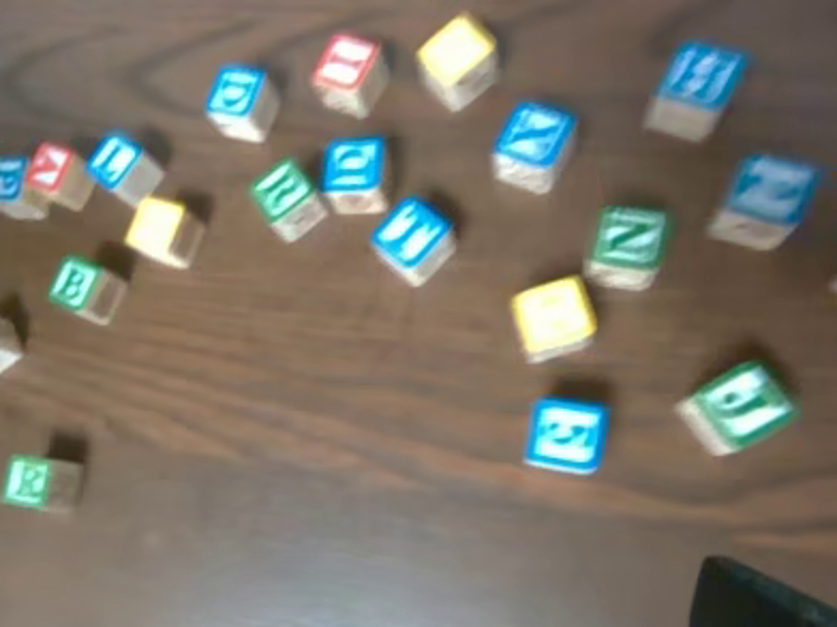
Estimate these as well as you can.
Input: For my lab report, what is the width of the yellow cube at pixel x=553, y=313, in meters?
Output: The yellow cube at pixel x=553, y=313: about 0.036 meters.
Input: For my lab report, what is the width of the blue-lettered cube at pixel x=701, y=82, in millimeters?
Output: 30 millimeters or so.
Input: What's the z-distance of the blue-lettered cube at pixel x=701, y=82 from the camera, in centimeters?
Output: 33.5 centimeters from the camera.
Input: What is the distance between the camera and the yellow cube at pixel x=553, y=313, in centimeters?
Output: Its depth is about 33.7 centimeters.
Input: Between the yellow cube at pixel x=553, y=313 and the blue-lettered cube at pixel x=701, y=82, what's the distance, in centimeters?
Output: 13.4 centimeters
